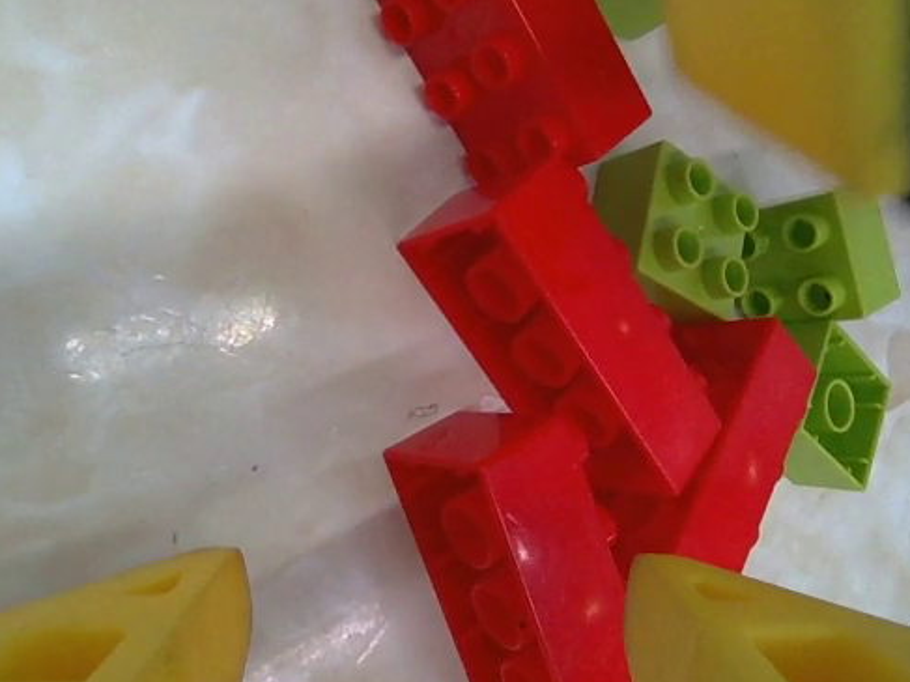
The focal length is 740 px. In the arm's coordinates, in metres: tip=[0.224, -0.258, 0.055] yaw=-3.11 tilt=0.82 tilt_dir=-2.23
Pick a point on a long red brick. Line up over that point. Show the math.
Long red brick: at (531, 615)
Going straight down, the gripper lands at: (303, 543)
Gap right in the picture: about 0.026 m
Gap up in the picture: about -0.009 m
Picture right, in the arm's axes = (cos(yaw), sin(yaw)) = (cos(-3.11), sin(-3.11)) = (-1.000, -0.032)
Picture up, in the arm's axes = (-sin(yaw), cos(yaw)) = (0.032, -1.000)
Move = gap right * picture right + gap up * picture up = 0.026 * (-1.000, -0.032) + (-0.009) * (0.032, -1.000) = (-0.026, 0.008) m
New position = tip + move = (0.224, -0.258) + (-0.026, 0.008) = (0.198, -0.250) m
Distance to move = sqrt((-0.026)^2 + 0.008^2) = 0.027 m
Lined up before moving (within 0.02 m)? 0.027 >= 0.02, so no
